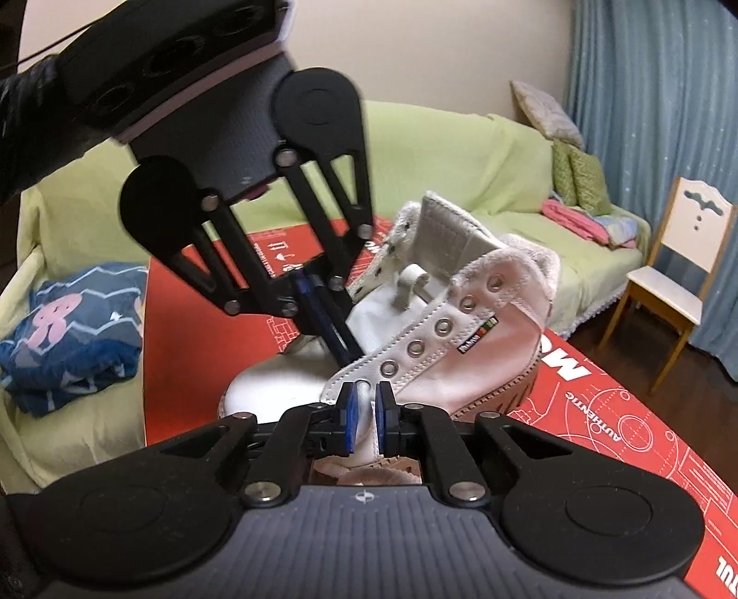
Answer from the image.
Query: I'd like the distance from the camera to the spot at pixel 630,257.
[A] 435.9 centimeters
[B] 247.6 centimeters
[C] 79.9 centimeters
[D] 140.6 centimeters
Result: D
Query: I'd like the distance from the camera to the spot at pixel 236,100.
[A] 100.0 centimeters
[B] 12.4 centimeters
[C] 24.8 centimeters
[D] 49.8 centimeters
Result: B
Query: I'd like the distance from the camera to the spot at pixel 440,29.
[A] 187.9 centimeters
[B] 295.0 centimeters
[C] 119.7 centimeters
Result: C
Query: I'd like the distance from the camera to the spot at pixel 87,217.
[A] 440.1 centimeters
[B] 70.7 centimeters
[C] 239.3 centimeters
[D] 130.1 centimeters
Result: B
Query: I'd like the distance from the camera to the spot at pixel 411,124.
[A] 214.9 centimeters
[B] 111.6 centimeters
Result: B
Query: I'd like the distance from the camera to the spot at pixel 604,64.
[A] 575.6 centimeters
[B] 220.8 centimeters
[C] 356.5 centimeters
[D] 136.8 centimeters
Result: D
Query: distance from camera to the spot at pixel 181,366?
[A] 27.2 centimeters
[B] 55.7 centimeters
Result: A
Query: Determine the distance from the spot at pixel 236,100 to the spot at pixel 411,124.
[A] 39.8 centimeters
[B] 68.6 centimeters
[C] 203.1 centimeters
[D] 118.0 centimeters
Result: D
